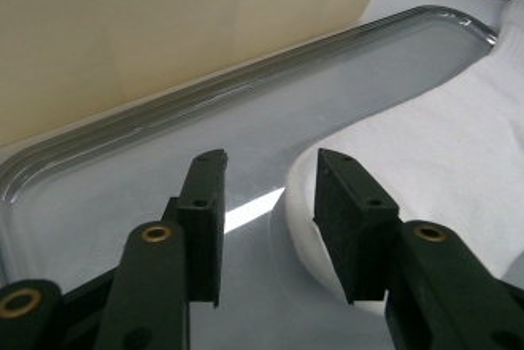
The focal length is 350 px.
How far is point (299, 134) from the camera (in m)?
0.17
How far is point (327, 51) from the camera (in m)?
0.20
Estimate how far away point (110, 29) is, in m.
0.13
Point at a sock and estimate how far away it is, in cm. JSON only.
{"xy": [456, 159], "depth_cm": 16.1}
